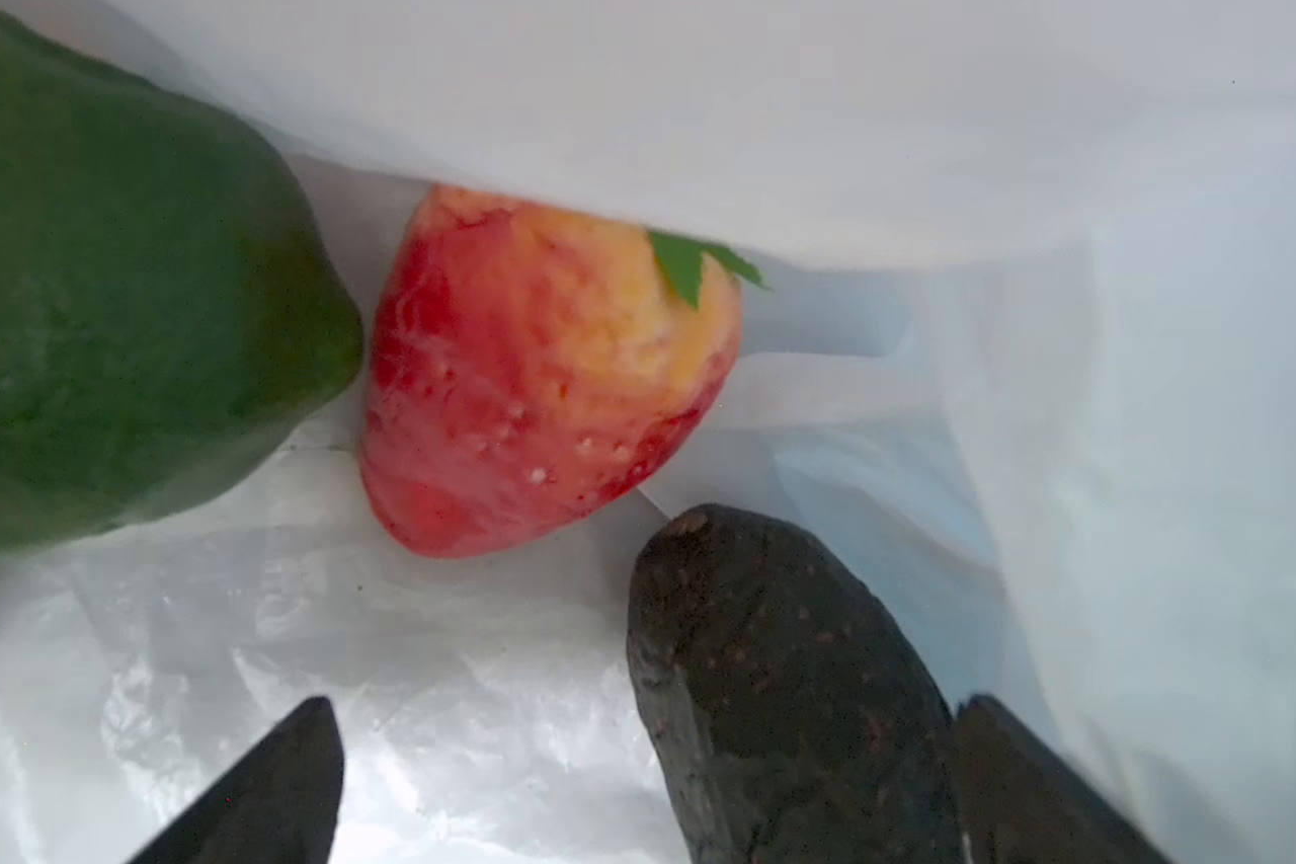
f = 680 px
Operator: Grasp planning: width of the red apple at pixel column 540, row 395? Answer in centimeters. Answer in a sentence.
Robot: The red apple at pixel column 540, row 395 is roughly 5.2 cm across.
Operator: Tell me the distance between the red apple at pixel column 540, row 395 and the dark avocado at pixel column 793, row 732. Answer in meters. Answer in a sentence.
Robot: The red apple at pixel column 540, row 395 and the dark avocado at pixel column 793, row 732 are 0.064 m apart.
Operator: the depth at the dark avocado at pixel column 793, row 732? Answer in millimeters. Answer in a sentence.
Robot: From where the picture was taken, the dark avocado at pixel column 793, row 732 is about 108 mm away.
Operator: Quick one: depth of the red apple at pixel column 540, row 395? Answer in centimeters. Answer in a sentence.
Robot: The distance between the lens and the red apple at pixel column 540, row 395 is 10.0 cm.
